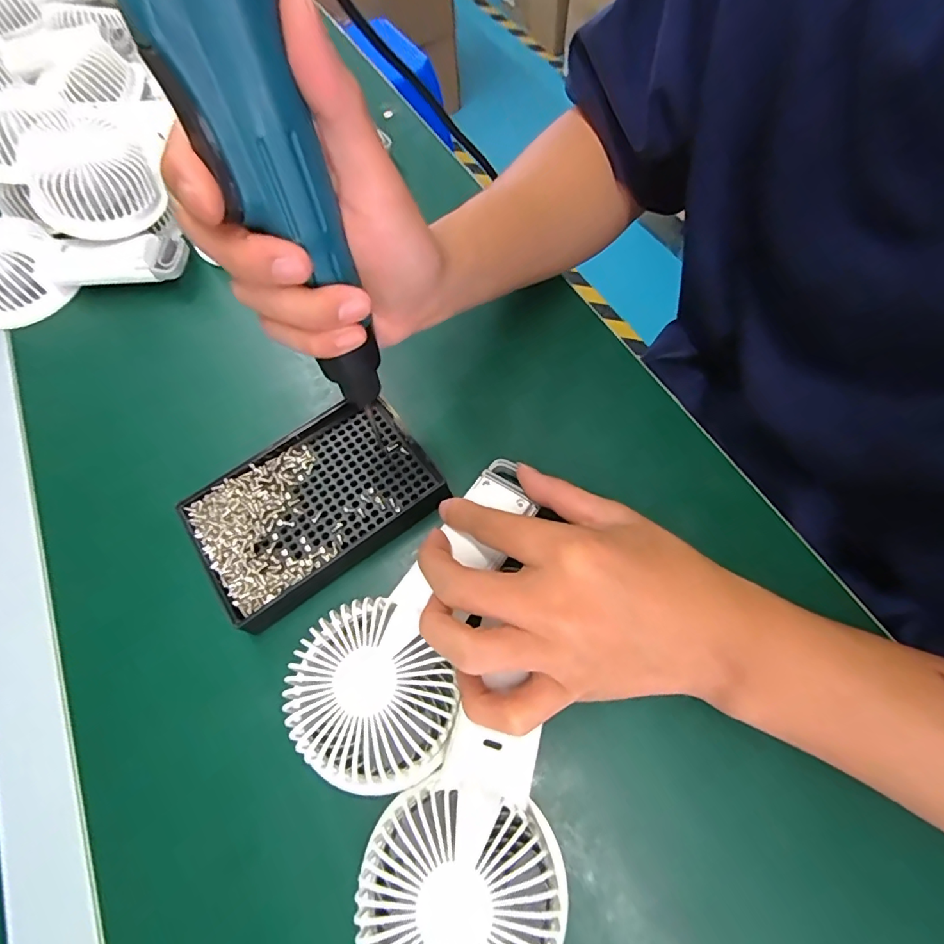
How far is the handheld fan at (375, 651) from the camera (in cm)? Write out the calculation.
Edge pixels: (497, 459), (368, 796)
True size ≈ 18.8 cm
Apparent size = √((497 − 368)² + (796 − 459)²) = 361 px
Focal length ≈ 490 px
Distance = focal length × true size / apparent size = 490 × 18.8 / 361 = 25.5 cm
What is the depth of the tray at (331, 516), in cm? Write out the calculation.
Edge pixels: (211, 581), (413, 438)
True size ≈ 14.9 cm
Apparent size = √((413 − 211)² + (581 − 438)²) = 247 px
Distance = focal length × true size / apparent size = 490 × 14.9 / 247 = 29.6 cm
